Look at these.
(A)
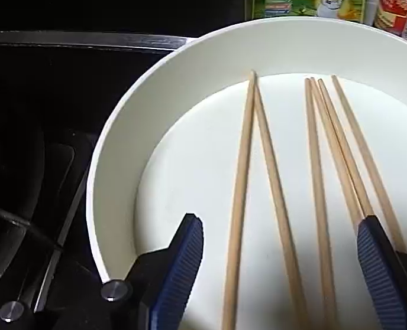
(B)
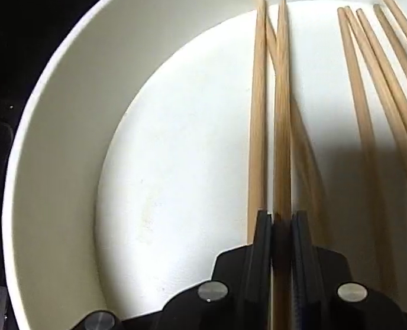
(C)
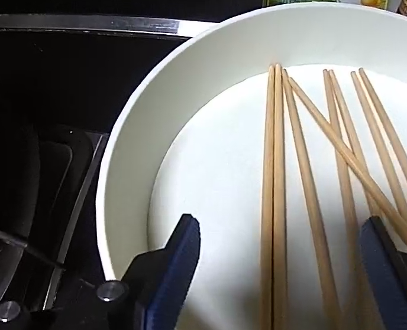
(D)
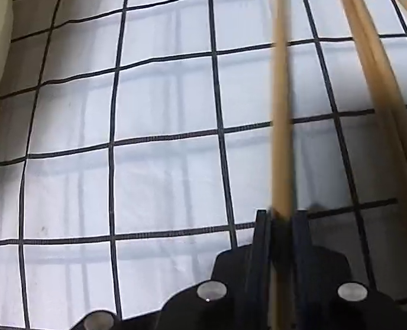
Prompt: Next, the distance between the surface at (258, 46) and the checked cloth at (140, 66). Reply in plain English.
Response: ~55 millimetres

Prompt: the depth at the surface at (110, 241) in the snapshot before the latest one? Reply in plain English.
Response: Approximately 171 millimetres.

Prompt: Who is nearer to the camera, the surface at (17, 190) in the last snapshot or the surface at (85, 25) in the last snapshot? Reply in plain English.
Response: The surface at (17, 190) in the last snapshot, it seems.

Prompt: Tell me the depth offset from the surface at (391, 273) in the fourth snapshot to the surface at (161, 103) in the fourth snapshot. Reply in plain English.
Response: Looks like 40 millimetres.

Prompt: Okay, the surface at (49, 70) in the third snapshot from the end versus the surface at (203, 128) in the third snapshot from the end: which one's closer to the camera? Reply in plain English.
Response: The surface at (49, 70) in the third snapshot from the end is in front.

